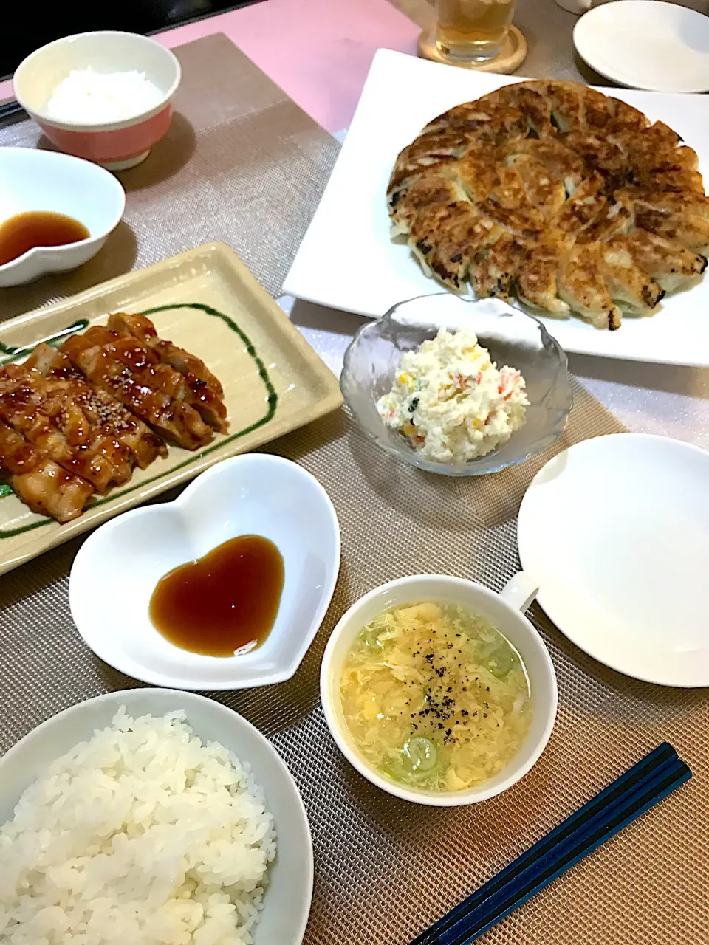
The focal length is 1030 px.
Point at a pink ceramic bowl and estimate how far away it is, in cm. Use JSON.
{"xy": [100, 59], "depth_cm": 76.3}
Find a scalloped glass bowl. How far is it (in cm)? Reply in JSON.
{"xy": [503, 348], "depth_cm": 60.2}
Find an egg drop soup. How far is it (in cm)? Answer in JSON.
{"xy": [435, 697], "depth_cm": 48.7}
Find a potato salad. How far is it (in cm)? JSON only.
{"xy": [455, 400], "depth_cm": 55.6}
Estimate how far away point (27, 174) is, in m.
0.705
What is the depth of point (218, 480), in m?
0.558
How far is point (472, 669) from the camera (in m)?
0.492
